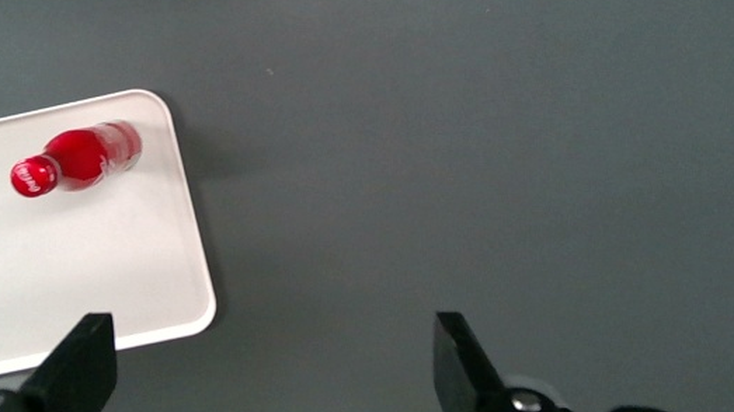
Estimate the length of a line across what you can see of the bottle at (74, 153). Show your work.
Physical size ≈ 5.1 cm
Edge pixels: (68, 130), (83, 187)
Size in pixels = √((83 - 68)² + (187 - 130)²) = 59 px
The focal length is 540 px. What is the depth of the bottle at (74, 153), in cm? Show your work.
Depth = focal length · physical size / size in pixels = 540 · 5.1 / 59 = 46.7 cm
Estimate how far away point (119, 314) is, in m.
0.581
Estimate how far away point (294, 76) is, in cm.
56.0
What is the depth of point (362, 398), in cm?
59.7
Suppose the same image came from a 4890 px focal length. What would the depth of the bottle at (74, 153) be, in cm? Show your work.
Depth = focal length · physical size / size in pixels = 4890 · 5.1 / 59 = 422.7 cm
